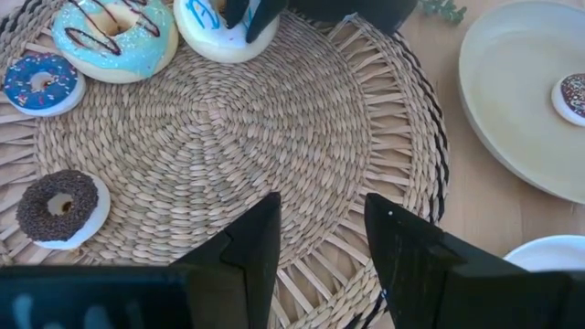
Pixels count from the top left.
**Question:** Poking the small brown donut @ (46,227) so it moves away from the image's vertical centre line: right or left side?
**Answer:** right

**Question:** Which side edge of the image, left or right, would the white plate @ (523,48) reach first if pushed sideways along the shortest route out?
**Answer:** right

